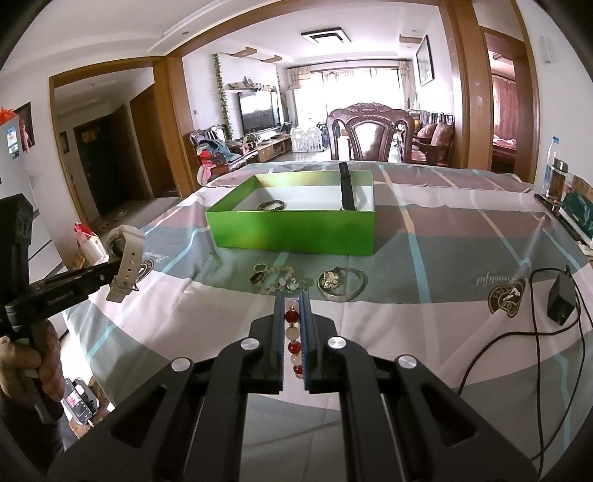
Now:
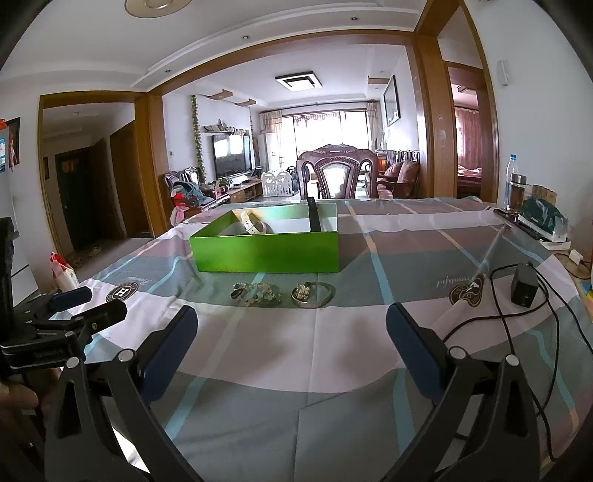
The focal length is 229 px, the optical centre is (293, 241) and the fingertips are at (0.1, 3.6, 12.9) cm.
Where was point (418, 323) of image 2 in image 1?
[456, 333]
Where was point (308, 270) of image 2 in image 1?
[338, 250]
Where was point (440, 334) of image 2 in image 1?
[476, 350]
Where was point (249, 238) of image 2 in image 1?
[271, 213]
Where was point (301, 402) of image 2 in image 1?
[318, 420]
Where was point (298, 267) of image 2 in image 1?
[326, 247]
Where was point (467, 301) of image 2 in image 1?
[507, 312]
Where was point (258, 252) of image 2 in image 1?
[281, 228]
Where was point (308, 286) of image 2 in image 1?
[337, 274]
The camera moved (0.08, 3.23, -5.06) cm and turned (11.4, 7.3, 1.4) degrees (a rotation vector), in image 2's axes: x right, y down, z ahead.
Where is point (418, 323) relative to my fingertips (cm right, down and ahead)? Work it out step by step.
Same point in image 1: (456, 333)
Lens distortion: too large to triangulate
Depth ≈ 24.0 cm
Right of the camera ≈ 15.5 cm
Down from the camera ≈ 10.2 cm
From the fingertips = (right, down, depth) − fingertips = (15.5, 10.2, 24.0) − (0.1, 3.6, 12.9) = (15.4, 6.6, 11.1) cm
If I closed now, would that point be between the fingertips? no
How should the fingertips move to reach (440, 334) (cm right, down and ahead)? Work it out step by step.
Same point in image 1: (476, 350)
Lens distortion: too large to triangulate
Depth ≈ 20.9 cm
Right of the camera ≈ 17.1 cm
Down from the camera ≈ 10.9 cm
From the fingertips = (right, down, depth) − fingertips = (17.1, 10.9, 20.9) − (0.1, 3.6, 12.9) = (17.0, 7.3, 8.0) cm
If I closed now, would that point be between the fingertips? no
